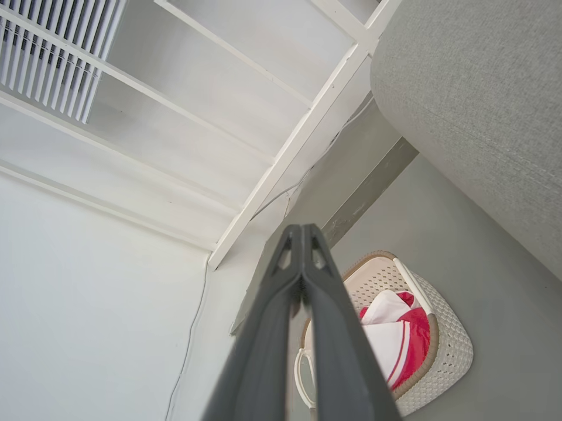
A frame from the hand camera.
The camera sees the basket near (451, 345) at a depth of 14 inches.
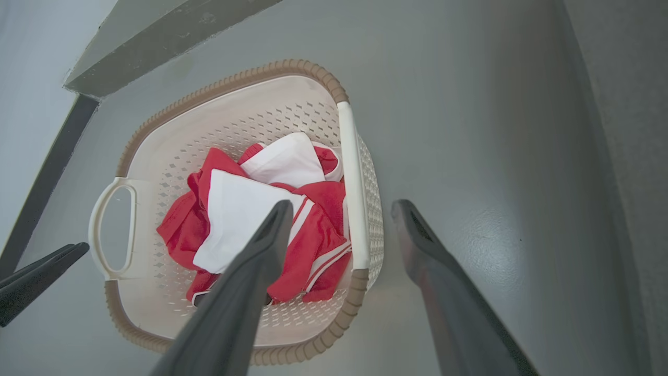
The camera sees the surface at (517, 24) at a depth of 10 inches.
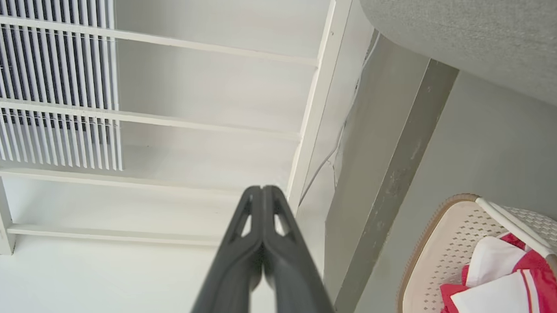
The camera sees the surface at (424, 291) at a depth of 22 inches.
